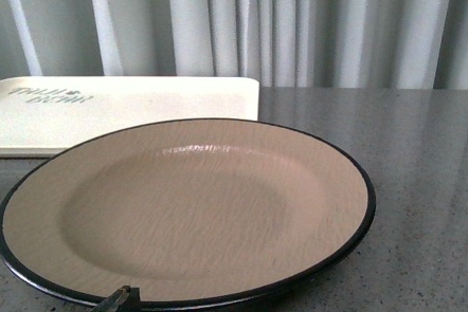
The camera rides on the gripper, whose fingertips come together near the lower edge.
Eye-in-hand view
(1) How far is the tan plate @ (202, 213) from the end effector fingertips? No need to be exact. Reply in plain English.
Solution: Roughly 0.20 meters.
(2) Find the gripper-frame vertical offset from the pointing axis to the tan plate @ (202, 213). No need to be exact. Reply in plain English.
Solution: It's 0.08 meters down in the gripper's frame.
